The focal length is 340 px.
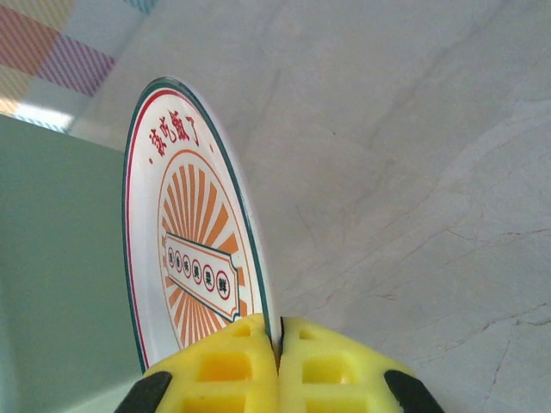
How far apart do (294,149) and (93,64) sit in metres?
0.394

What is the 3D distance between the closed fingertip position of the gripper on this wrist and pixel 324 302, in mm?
204

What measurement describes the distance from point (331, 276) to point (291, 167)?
106 millimetres

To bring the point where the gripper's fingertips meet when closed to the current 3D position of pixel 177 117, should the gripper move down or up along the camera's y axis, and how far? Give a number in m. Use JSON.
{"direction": "up", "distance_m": 0.072}

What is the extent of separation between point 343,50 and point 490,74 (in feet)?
0.388

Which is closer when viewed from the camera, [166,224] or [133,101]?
[166,224]

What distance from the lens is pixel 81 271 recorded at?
295 millimetres

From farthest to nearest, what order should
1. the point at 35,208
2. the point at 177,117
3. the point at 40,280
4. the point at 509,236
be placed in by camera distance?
1. the point at 35,208
2. the point at 40,280
3. the point at 509,236
4. the point at 177,117

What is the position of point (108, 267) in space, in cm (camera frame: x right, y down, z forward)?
(-15.5, 5.6, 31.9)

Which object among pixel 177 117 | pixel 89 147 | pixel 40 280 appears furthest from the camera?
pixel 89 147

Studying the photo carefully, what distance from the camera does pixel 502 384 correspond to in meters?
0.212

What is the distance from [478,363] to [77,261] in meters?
0.322

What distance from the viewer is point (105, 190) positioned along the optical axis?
1.284 ft

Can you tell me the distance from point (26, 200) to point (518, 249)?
0.386m

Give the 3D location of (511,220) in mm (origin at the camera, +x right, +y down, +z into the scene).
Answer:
(155, 8, 216)

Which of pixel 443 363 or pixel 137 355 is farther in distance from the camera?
pixel 137 355

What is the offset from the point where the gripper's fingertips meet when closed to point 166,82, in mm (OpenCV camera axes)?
(-42, -83, 37)

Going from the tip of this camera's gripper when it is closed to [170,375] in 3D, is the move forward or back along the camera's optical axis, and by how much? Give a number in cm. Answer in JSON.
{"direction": "back", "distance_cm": 3.1}

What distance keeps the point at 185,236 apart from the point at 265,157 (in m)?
0.187

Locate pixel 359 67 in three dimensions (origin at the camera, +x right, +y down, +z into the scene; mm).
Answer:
(75, -119, 286)

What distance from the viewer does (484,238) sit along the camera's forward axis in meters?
0.224

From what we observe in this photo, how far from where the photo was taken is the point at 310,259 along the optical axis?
298 millimetres

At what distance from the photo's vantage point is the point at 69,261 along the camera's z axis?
0.957ft

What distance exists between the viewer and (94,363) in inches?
10.20

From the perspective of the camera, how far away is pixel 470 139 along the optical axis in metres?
0.234

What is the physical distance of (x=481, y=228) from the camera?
226 millimetres

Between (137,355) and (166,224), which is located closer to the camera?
(166,224)
